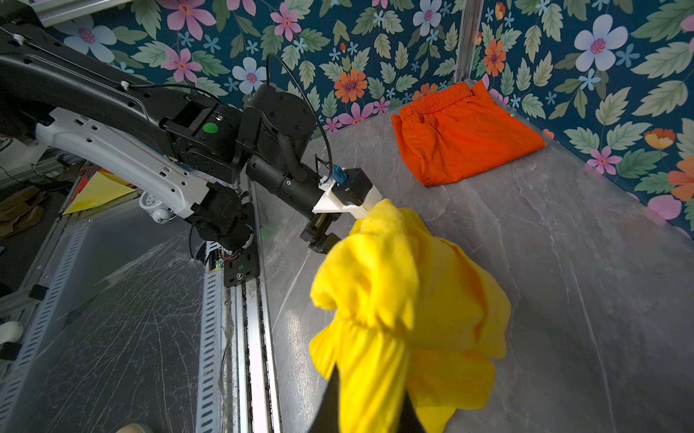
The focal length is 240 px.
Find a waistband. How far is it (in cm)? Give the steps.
Pixel: (444, 98)
Endpoints: (399, 116), (469, 88)
Apparent size = √((469 - 399)² + (116 - 88)²) = 75 px
Real size ≈ 19.6 cm
Distance = focal length · real size / apparent size = 240 · 19.6 / 75 = 62.7 cm
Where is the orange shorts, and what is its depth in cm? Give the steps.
Pixel: (459, 136)
Endpoints: (401, 154), (508, 113)
Apparent size = √((508 - 401)² + (154 - 113)²) = 115 px
Real size ≈ 28.2 cm
Distance = focal length · real size / apparent size = 240 · 28.2 / 115 = 58.9 cm
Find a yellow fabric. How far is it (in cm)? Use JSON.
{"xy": [102, 190], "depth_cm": 70.2}
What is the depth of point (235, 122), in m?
0.301
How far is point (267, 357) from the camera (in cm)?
41.6
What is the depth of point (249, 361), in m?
0.418
